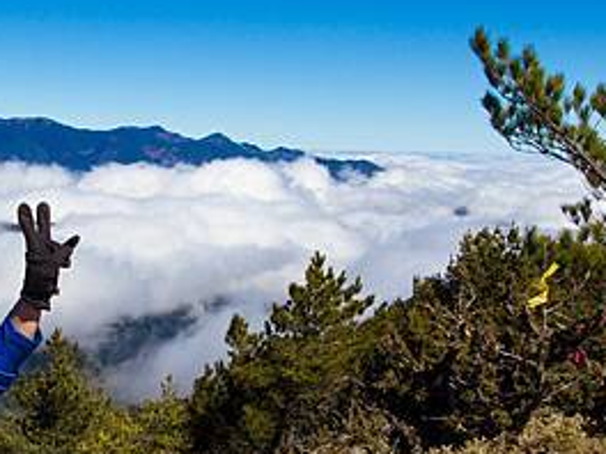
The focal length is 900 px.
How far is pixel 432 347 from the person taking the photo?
19.1 m

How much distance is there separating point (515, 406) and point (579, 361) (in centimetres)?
128

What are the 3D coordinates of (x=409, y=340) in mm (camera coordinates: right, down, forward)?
(2601, 2851, 23042)

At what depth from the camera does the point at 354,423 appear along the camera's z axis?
17.7 metres

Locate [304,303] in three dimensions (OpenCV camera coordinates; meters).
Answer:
(0.00, 2.32, 27.34)

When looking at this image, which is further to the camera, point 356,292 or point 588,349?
point 356,292

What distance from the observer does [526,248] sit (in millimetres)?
12573

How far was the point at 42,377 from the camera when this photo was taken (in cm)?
3002

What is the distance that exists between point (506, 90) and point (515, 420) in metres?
4.99

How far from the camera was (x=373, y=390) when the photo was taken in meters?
23.3

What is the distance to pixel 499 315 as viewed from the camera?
17369mm

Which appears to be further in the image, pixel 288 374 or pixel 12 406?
pixel 12 406

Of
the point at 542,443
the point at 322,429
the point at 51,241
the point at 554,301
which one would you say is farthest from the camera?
the point at 322,429

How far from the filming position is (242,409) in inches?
1100

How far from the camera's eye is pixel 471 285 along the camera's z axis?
20478 mm

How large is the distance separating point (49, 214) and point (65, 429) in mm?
27208

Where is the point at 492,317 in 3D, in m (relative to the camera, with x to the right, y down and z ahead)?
(3.36, 1.66, 16.97)

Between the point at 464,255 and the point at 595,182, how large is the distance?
1122 cm

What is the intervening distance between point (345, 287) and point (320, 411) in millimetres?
3923

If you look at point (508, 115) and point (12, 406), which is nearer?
point (508, 115)

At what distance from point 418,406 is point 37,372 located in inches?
667

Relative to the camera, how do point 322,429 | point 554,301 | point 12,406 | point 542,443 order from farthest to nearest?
point 12,406
point 322,429
point 554,301
point 542,443

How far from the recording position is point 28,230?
12.5ft
